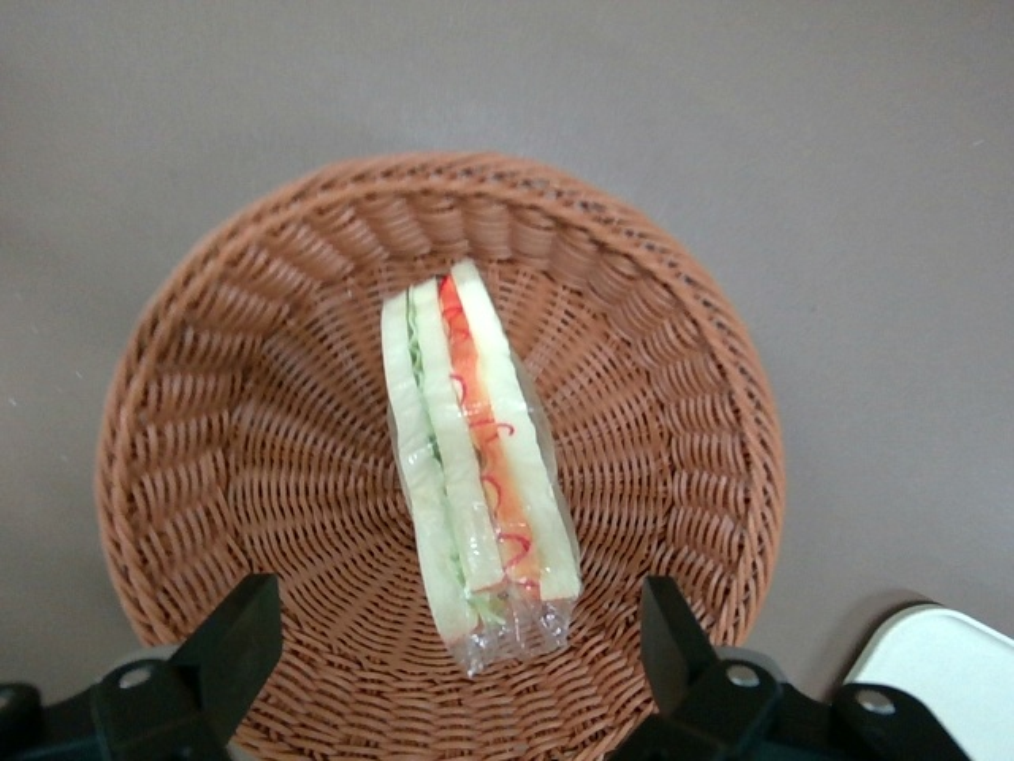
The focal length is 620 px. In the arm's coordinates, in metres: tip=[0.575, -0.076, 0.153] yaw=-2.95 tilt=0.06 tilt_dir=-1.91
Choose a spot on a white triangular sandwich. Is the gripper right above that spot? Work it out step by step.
White triangular sandwich: pixel (472, 476)
Spot straight below the gripper: (469, 543)
Error right in the image ≈ 0.001 m
Error up in the image ≈ 0.017 m
Image right, in the arm's axes = (cos(yaw), sin(yaw)) = (cos(-2.95), sin(-2.95)) = (-0.982, -0.190)
Image up, in the arm's axes = (-sin(yaw), cos(yaw)) = (0.190, -0.982)
Move = error right × image right + error up × image up = 0.001 × (-0.982, -0.190) + 0.017 × (0.190, -0.982) = (0.002, -0.017) m
Goal = tip + move = (0.575, -0.076) + (0.002, -0.017) = (0.577, -0.093) m
Length of the move = √(0.002² + (-0.017)²) = 0.017 m
Lined up (within 0.02 m)? 0.017 < 0.02, so yes
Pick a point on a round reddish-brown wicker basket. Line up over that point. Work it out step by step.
Round reddish-brown wicker basket: pixel (206, 428)
Spot straight below the gripper: (469, 543)
Error right in the image ≈ -0.125 m
Error up in the image ≈ 0.021 m
Image right, in the arm's axes = (cos(yaw), sin(yaw)) = (cos(-2.95), sin(-2.95)) = (-0.982, -0.190)
Image up, in the arm's axes = (-sin(yaw), cos(yaw)) = (0.190, -0.982)
Move = error right × image right + error up × image up = -0.125 × (-0.982, -0.190) + 0.021 × (0.190, -0.982) = (0.127, 0.003) m
Goal = tip + move = (0.575, -0.076) + (0.127, 0.003) = (0.702, -0.073) m
Length of the move = √(0.127² + 0.003²) = 0.127 m
Already lined up (within 0.02 m)? 0.127 ≥ 0.02, so no
